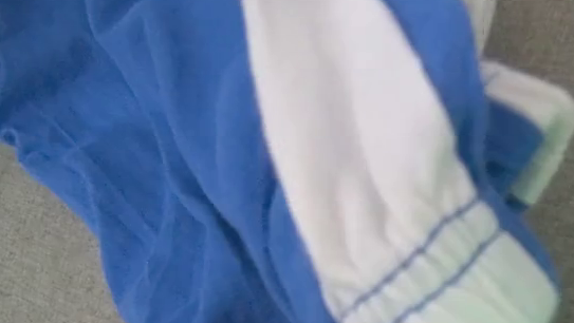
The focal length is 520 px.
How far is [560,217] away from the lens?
0.424ft

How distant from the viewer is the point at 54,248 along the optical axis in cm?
23.2

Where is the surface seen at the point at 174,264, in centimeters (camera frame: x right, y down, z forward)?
(-3.4, 3.2, 17.0)

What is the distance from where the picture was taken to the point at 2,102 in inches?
9.65

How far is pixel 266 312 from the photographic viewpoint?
0.457ft

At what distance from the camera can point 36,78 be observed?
24.2 centimetres

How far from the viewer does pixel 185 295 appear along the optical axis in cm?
16.5

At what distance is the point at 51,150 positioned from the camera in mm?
228

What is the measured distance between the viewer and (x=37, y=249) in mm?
238

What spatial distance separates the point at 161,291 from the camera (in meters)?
0.167
